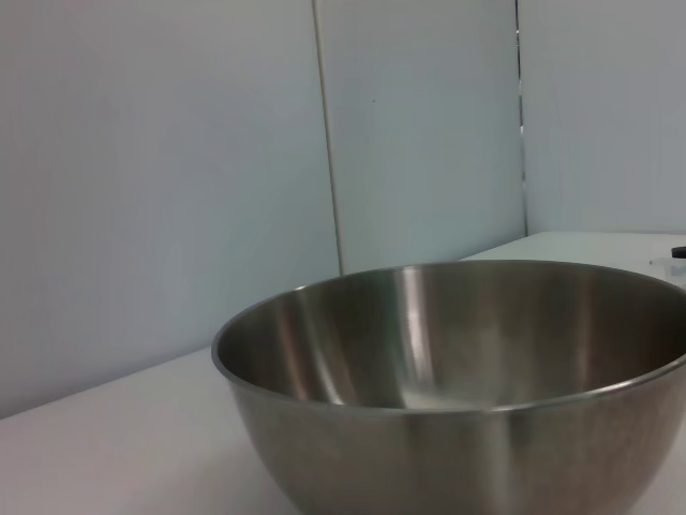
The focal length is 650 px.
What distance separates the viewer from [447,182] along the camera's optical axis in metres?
0.821

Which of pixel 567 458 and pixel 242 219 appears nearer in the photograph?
pixel 567 458

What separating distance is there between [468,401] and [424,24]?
0.519 meters

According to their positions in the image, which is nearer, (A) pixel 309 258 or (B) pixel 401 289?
(B) pixel 401 289

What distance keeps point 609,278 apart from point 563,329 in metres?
0.038

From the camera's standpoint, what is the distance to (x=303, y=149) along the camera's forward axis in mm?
655

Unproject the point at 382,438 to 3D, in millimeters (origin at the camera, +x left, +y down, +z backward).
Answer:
(-15, 58, -213)

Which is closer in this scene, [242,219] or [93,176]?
[93,176]

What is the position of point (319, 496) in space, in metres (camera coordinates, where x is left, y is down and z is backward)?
(0.006, 0.087, -0.241)

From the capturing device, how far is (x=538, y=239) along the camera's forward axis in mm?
880

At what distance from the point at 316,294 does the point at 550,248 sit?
52.0cm

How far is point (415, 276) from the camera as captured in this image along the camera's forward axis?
402 millimetres

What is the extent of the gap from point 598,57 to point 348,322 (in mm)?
616

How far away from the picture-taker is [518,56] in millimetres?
901

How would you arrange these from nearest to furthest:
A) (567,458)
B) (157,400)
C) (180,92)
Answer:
(567,458) → (157,400) → (180,92)

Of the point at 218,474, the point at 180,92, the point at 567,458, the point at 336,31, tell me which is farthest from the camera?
the point at 336,31

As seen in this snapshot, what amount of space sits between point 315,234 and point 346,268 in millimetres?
60

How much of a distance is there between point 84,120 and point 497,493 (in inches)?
16.64

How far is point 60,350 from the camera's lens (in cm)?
51.2

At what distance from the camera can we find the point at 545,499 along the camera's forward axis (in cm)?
21.7

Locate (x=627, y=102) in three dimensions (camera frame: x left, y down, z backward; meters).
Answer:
(-0.359, -0.194, -0.812)

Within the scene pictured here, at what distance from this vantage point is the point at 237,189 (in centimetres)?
60.6

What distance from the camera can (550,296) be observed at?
366 mm
